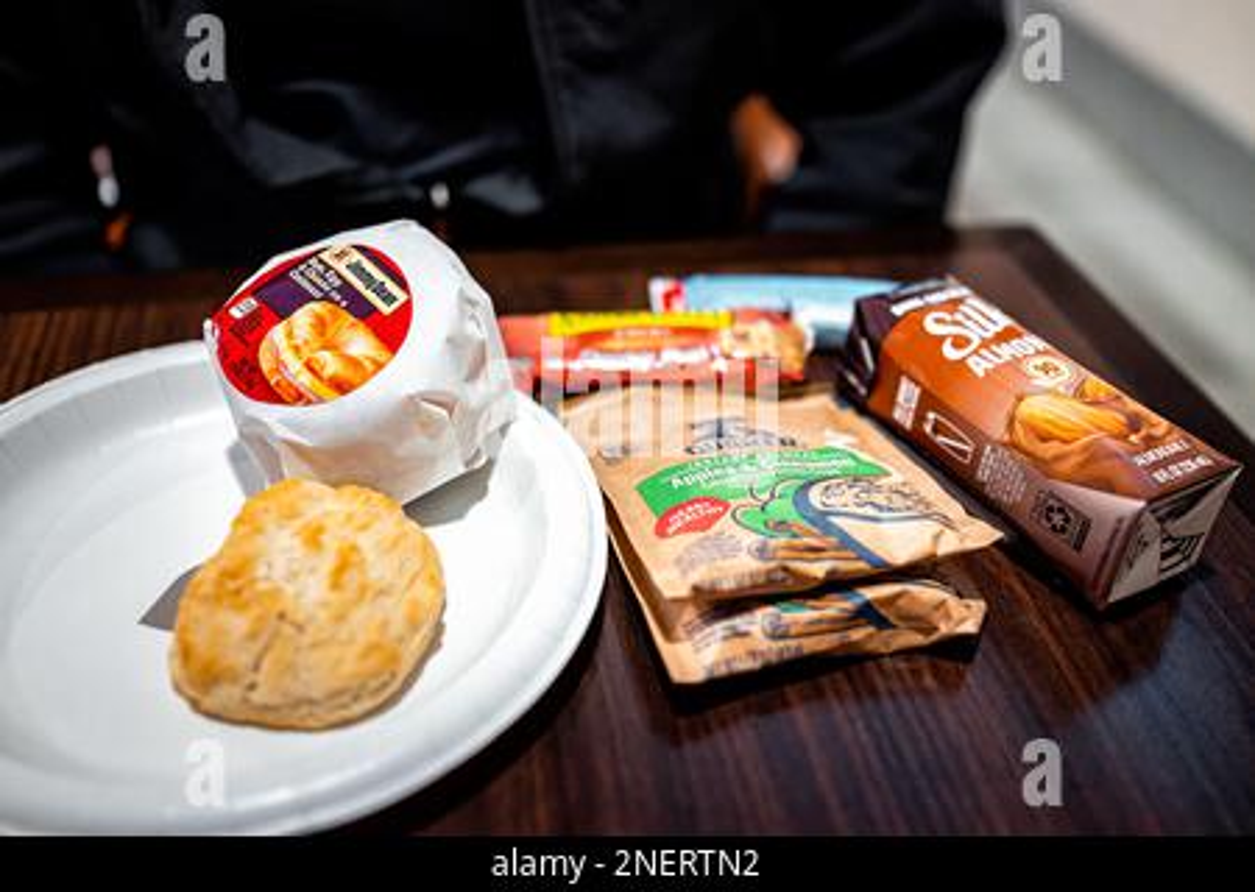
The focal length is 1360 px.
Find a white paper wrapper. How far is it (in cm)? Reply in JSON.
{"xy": [405, 394], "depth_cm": 36.0}
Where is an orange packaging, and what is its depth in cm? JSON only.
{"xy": [1038, 436], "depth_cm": 37.3}
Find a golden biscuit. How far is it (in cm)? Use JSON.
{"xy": [308, 609], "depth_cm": 32.8}
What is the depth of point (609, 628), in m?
0.369
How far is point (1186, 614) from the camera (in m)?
0.378
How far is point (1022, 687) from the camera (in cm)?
35.9
